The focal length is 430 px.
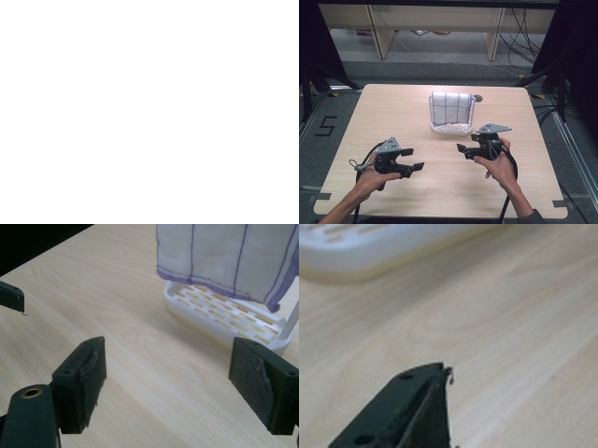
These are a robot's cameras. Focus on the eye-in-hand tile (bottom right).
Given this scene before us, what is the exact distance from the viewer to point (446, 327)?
0.794 feet

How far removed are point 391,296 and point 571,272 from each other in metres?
0.115

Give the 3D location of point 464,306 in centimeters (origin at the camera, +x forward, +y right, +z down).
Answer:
(25.5, 1.0, -1.7)

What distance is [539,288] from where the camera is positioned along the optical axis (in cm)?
26.7

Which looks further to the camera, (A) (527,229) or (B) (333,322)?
(A) (527,229)

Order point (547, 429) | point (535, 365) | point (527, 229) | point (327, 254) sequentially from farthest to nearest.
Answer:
point (527, 229)
point (327, 254)
point (535, 365)
point (547, 429)

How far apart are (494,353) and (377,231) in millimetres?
95

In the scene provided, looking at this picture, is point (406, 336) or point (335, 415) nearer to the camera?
point (335, 415)

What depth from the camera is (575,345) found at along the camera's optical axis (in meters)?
0.234

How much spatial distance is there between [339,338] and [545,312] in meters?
0.113

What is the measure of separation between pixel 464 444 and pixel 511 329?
0.077 metres

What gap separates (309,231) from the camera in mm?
254

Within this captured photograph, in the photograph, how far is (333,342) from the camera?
235 mm

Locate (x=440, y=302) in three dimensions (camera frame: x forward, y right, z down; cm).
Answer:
(25.6, -0.3, -1.9)

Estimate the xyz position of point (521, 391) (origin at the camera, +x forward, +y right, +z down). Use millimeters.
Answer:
(213, 37, 28)

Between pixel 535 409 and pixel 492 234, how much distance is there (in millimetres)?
145

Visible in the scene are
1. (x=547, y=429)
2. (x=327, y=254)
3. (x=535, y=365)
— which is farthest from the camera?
(x=327, y=254)

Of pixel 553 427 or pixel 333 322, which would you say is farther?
pixel 333 322

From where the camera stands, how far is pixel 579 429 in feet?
0.648

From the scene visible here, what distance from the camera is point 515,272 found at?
27.7 cm

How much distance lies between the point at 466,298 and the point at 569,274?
2.88 inches

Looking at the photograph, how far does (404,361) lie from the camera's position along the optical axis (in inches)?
8.90

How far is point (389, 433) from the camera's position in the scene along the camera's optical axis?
70mm
